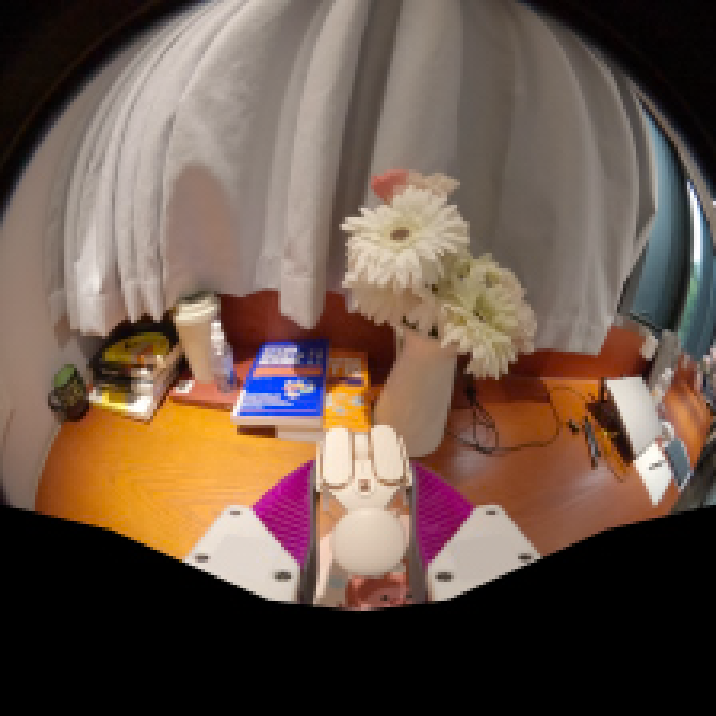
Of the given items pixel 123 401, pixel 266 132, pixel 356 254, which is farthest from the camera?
pixel 123 401

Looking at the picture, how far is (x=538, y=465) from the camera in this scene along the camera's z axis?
41.5 cm

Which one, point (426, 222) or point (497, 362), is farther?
point (497, 362)

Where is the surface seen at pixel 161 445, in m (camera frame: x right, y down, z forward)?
(-0.335, 0.151, 0.368)

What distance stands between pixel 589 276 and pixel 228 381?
681mm

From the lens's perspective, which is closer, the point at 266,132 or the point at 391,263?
the point at 391,263

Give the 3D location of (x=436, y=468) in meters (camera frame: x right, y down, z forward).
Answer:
(0.124, 0.178, 0.411)

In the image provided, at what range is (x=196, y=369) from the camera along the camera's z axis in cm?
45.9

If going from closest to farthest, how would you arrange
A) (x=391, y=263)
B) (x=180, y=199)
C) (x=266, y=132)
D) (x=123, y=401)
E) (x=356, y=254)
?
(x=391, y=263), (x=356, y=254), (x=180, y=199), (x=266, y=132), (x=123, y=401)

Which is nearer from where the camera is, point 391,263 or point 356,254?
point 391,263

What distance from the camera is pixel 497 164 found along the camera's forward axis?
36.5 cm

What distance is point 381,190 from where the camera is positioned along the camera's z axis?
0.266 metres

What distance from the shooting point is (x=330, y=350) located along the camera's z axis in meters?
0.579

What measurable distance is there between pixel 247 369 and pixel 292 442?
186 mm

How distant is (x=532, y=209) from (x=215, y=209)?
0.487 metres

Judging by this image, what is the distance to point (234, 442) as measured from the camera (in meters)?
0.410

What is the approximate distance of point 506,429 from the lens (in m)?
0.490

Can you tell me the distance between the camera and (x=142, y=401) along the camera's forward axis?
1.320 feet

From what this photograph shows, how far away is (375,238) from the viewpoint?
0.239 m

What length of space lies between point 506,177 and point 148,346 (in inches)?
29.32

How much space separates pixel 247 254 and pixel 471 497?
1.737 feet

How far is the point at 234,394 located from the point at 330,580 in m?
0.344

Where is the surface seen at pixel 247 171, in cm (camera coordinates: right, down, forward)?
(-16.7, -28.0, 32.6)
